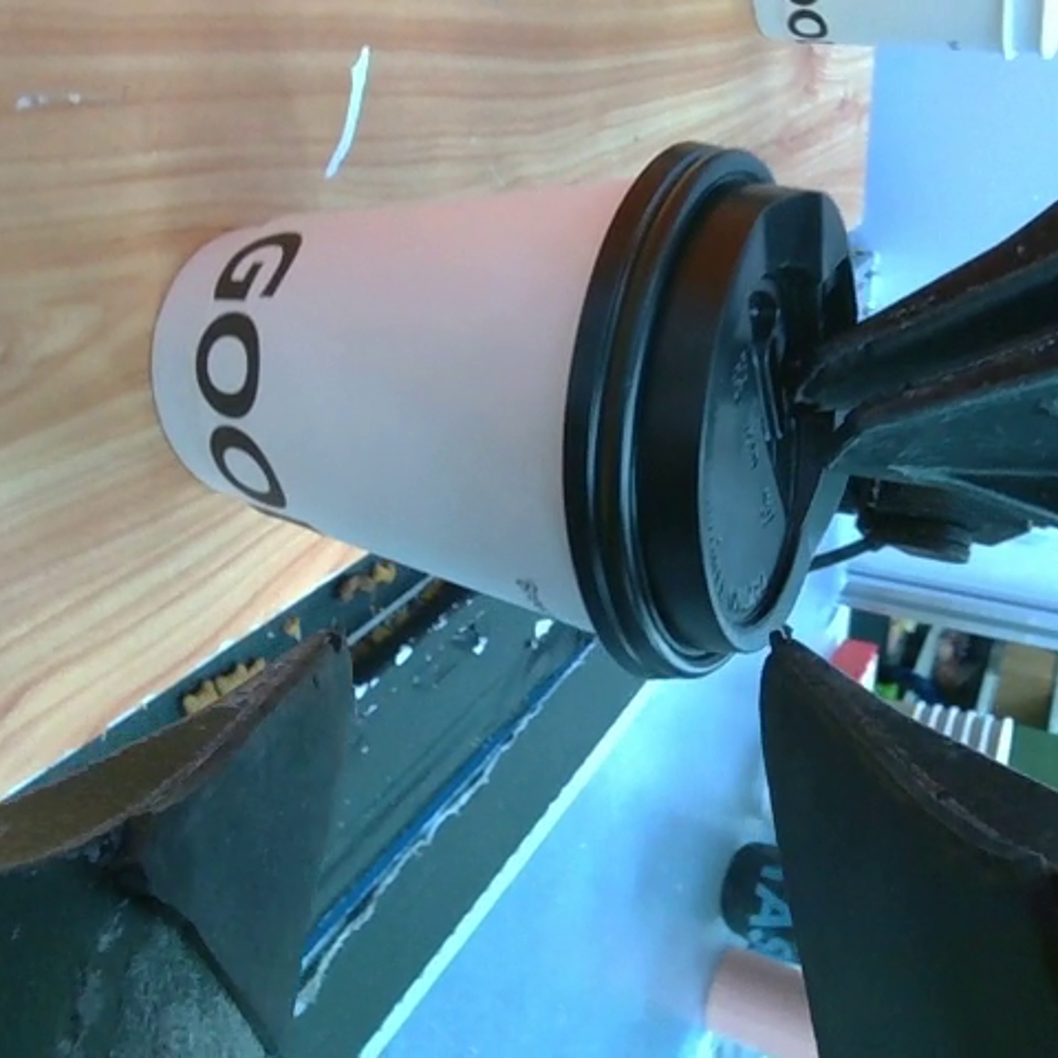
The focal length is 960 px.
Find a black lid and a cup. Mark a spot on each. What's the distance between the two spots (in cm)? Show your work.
Black lid: pixel (699, 450), depth ≈ 13.1 cm
Cup: pixel (472, 375), depth ≈ 14.6 cm
Gap in the image plane ≈ 3.5 cm
Depth gap = 14.6 − 13.1 = 1.5 cm
Distance = √(gap in the image plane² + depth gap²) = √(3.5² + 1.5²) = 3.8 cm
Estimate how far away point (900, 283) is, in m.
0.765
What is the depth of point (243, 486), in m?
0.192
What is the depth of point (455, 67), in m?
0.257
